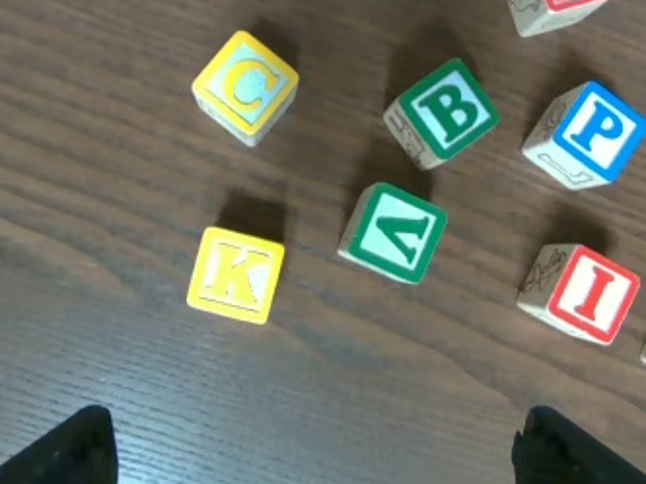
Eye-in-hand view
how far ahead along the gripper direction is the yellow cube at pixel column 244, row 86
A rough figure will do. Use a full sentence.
The forward offset of the yellow cube at pixel column 244, row 86 from the gripper's fingertips along the approach axis is 6 in.
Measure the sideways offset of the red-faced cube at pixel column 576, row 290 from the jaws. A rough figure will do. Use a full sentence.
Lining my fingers up with the red-faced cube at pixel column 576, row 290 takes a sideways move of 4 in to the right.
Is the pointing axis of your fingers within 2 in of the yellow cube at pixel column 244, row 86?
yes
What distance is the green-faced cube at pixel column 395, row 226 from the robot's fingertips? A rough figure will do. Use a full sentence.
The separation between the fingertips and the green-faced cube at pixel column 395, row 226 measures 6 in.
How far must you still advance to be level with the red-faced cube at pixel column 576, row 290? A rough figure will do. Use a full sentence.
Measured along the approach axis, the fingertips are short of the red-faced cube at pixel column 576, row 290 by 5 in.
